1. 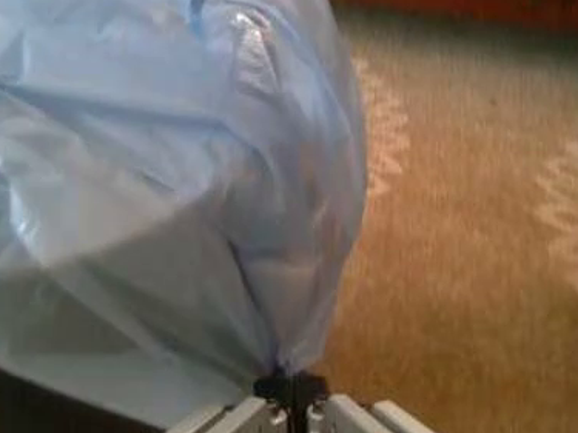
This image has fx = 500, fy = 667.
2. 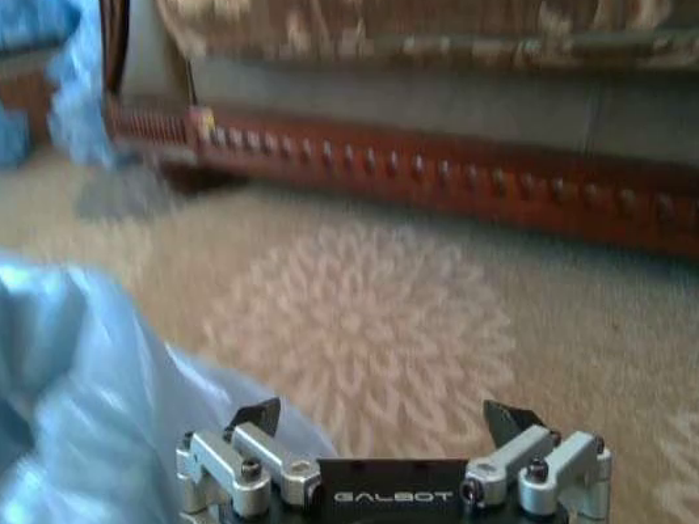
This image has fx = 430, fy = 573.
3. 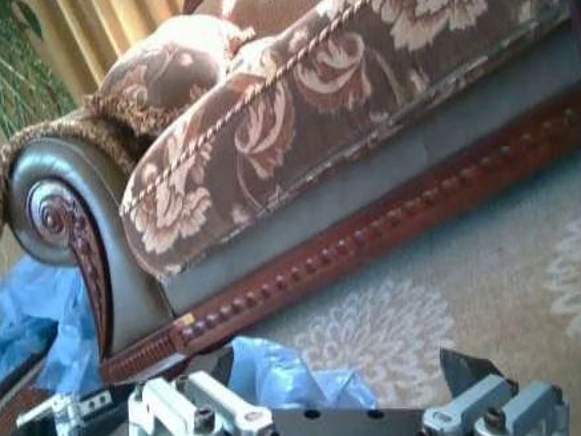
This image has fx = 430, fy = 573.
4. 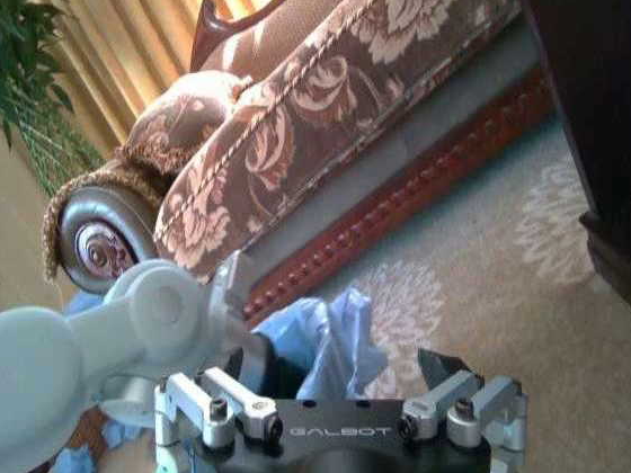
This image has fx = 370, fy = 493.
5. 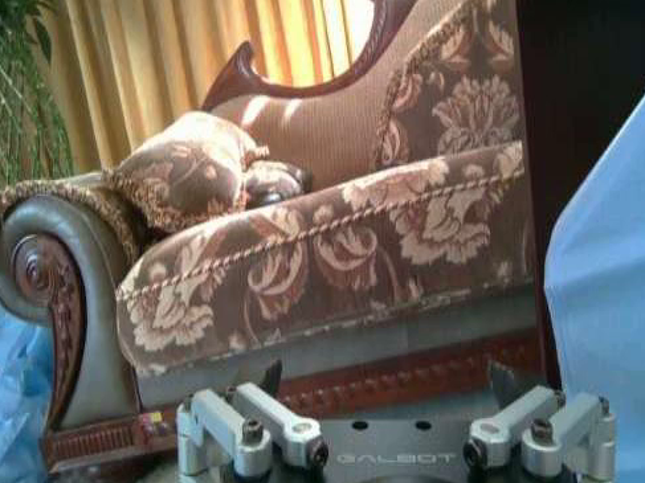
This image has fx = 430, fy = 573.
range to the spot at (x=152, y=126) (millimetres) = 2623
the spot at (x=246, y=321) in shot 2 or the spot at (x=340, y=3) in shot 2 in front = spot at (x=340, y=3) in shot 2
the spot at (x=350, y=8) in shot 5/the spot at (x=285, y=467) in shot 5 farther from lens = spot at (x=350, y=8) in shot 5
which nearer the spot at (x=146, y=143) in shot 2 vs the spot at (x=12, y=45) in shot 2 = spot at (x=146, y=143) in shot 2
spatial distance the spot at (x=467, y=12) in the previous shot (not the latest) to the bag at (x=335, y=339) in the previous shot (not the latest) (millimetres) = 585
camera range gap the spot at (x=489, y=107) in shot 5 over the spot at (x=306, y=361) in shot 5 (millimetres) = 354
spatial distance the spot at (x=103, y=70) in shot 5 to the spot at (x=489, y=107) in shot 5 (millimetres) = 2260
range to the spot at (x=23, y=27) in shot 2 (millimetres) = 1234
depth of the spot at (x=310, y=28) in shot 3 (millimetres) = 794
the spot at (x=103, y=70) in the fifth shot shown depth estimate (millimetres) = 2635
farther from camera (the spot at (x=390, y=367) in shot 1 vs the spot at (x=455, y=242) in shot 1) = spot at (x=455, y=242) in shot 1
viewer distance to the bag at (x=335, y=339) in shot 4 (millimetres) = 377
